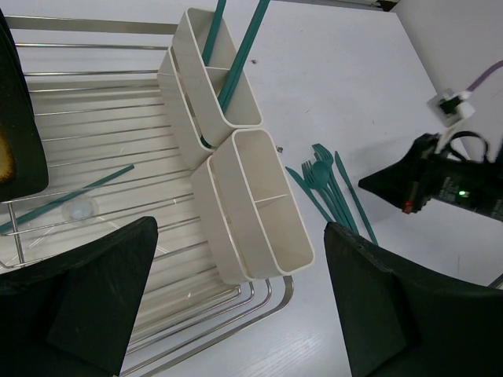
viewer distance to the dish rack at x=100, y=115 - 0.381m
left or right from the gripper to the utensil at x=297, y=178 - right
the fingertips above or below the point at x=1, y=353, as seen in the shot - above
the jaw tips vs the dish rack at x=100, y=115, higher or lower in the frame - lower
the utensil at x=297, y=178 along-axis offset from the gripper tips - 0.256m
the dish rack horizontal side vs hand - left
